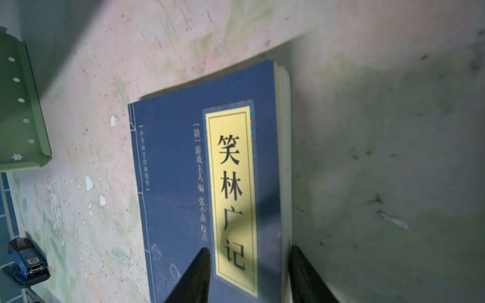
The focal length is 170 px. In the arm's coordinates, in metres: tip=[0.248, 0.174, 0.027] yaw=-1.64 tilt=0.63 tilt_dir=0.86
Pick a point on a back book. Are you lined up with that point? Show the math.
Back book: pixel (211, 131)
Where the gripper would land if lowered vertically: (244, 256)
Offset right in the picture: about -0.022 m
Offset up in the picture: about 0.064 m
Picture right, in the arm's axes = (cos(yaw), sin(yaw)) = (cos(-1.64), sin(-1.64)) = (-0.069, -0.998)
Picture up, in the arm's axes = (-sin(yaw), cos(yaw)) = (0.998, -0.069)
Move = offset right * picture right + offset up * picture up = -0.022 * (-0.069, -0.998) + 0.064 * (0.998, -0.069) = (0.065, 0.018) m
New position = tip + move = (0.248, 0.174) + (0.065, 0.018) = (0.313, 0.192) m
Length of the move = sqrt(0.065^2 + 0.018^2) = 0.067 m
Lined up (within 0.02 m)? 0.067 >= 0.02, so no
